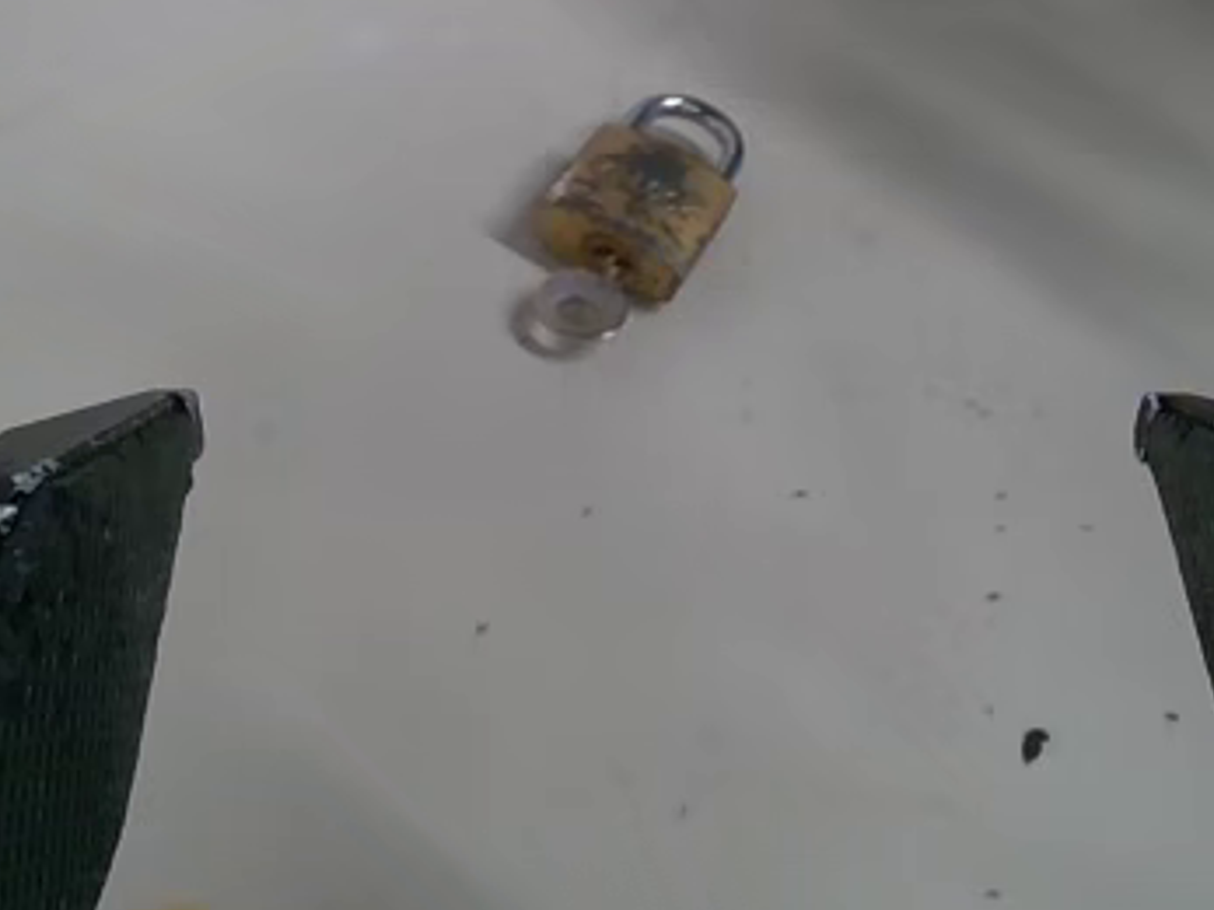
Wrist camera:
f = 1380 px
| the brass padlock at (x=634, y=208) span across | 0.023 metres |
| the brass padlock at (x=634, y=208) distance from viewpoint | 0.199 metres |
